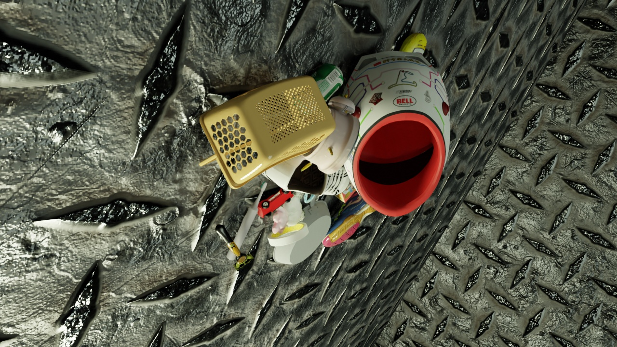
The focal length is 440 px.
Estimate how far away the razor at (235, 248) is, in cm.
89.3
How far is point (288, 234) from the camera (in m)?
1.000
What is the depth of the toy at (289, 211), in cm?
99.1
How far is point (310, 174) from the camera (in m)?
0.861
